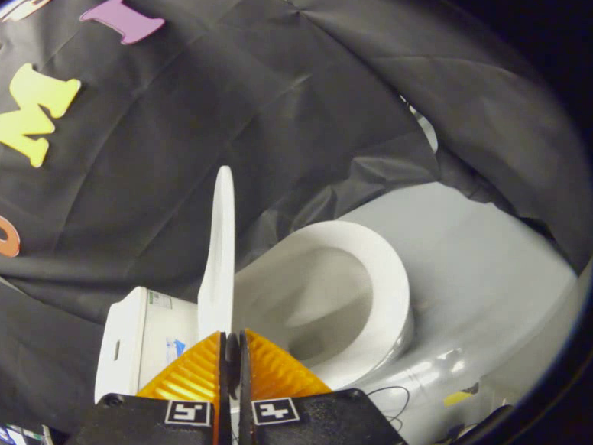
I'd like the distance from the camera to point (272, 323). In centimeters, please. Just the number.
56.7
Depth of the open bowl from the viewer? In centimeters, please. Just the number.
56.0
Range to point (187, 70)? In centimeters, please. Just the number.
59.5
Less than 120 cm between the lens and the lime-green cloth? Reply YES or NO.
lime-green cloth not visible
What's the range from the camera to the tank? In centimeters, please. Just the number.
35.9
